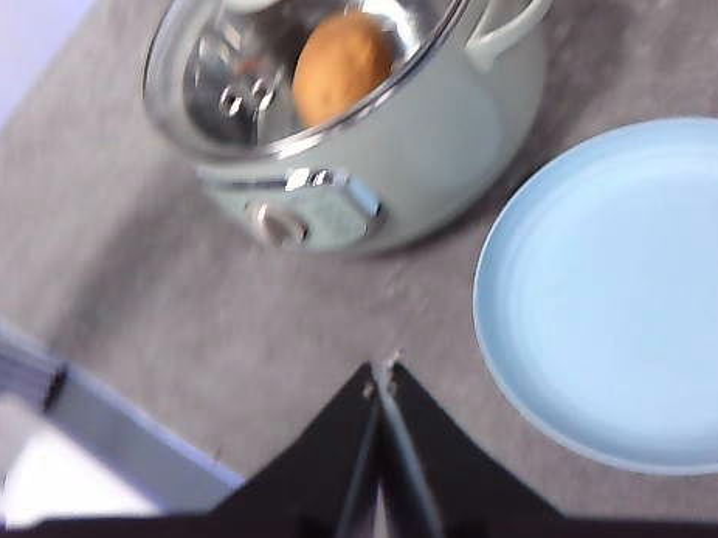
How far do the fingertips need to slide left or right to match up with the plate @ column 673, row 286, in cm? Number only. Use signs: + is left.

-15.8

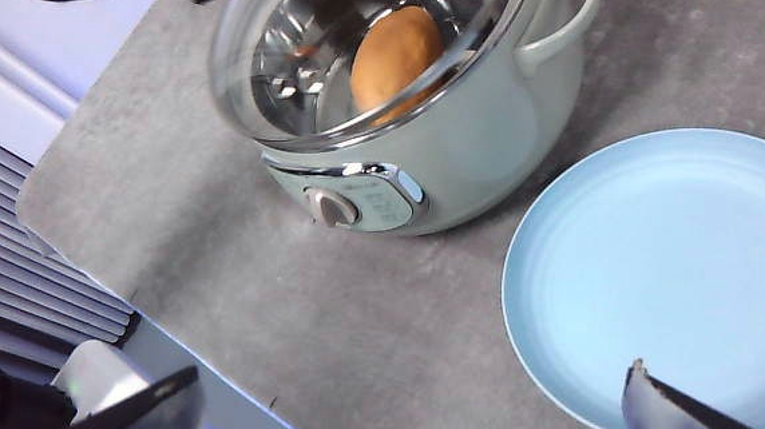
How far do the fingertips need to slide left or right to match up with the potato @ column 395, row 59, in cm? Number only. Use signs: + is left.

1.4

